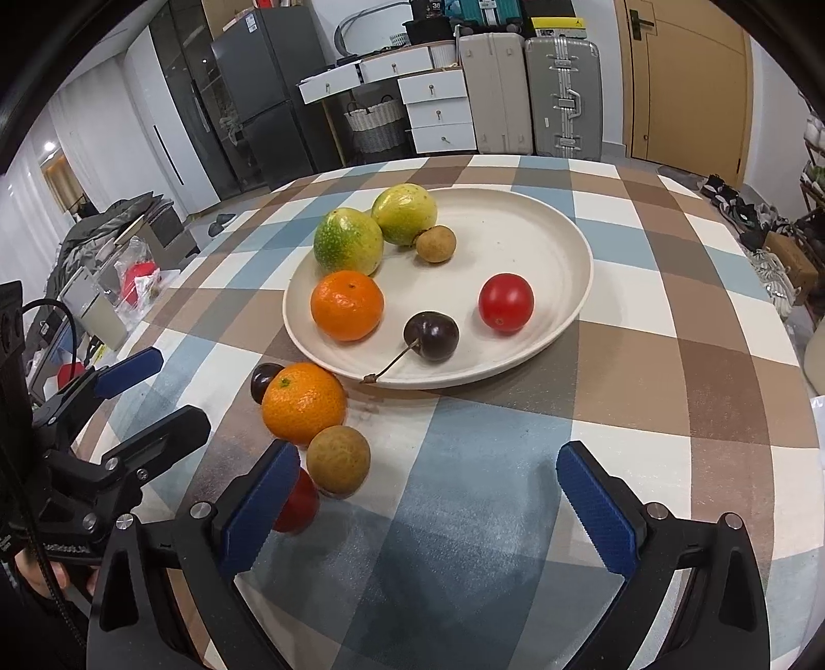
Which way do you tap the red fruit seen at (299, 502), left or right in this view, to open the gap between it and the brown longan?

Left

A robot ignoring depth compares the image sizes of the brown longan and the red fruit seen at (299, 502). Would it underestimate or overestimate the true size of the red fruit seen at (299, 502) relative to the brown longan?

Overestimate

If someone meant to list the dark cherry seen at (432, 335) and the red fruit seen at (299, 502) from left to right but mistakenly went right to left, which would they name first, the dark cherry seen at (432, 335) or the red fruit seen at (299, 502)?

The dark cherry

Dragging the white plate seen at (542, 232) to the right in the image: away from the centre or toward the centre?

Away from the centre

